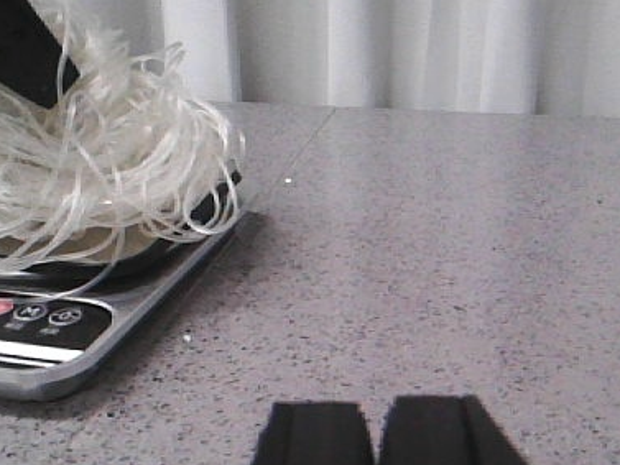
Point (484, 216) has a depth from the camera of 47.4 cm.
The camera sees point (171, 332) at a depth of 35.0 cm.
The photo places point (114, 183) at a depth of 34.0 cm.
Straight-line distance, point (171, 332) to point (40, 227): 6.9 cm.
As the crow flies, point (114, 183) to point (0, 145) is 4.7 cm.
